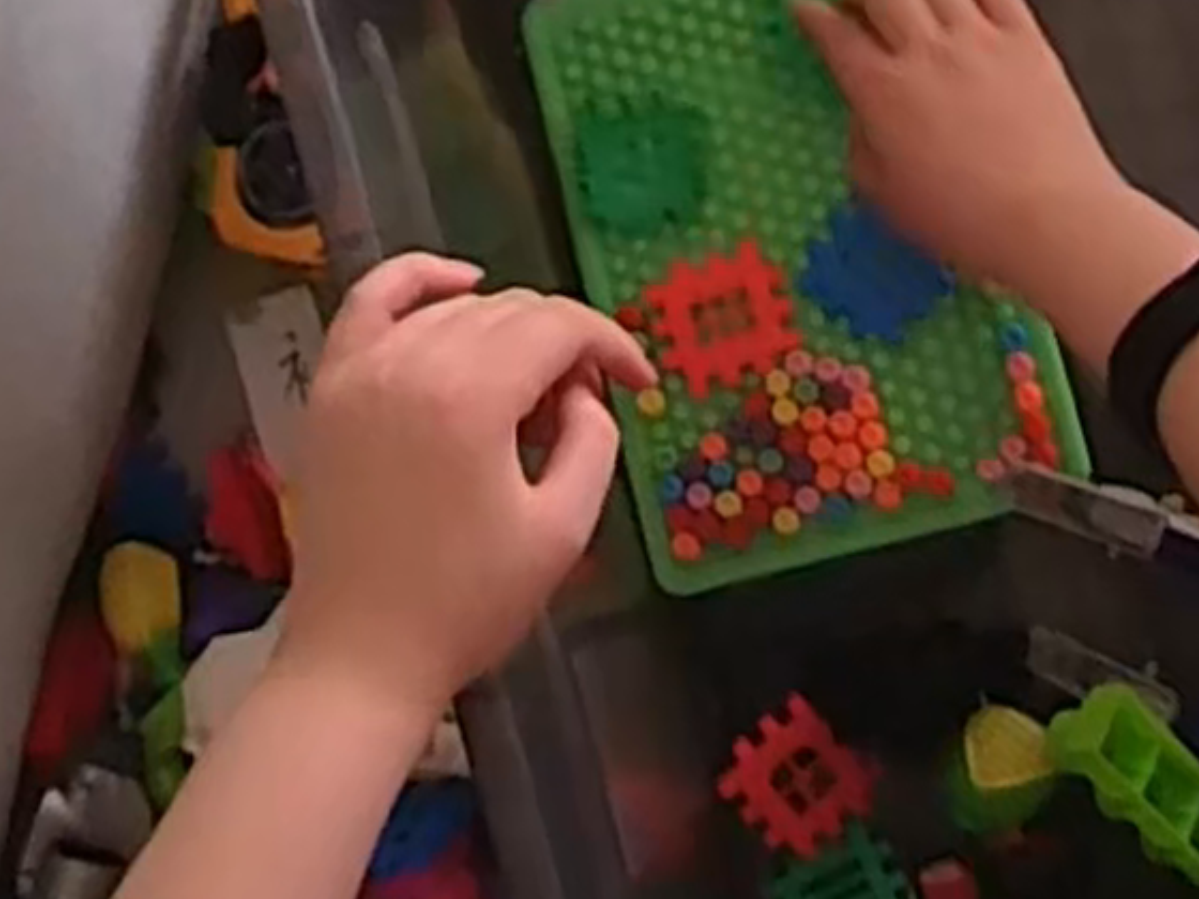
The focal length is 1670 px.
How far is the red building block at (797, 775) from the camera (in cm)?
64.1
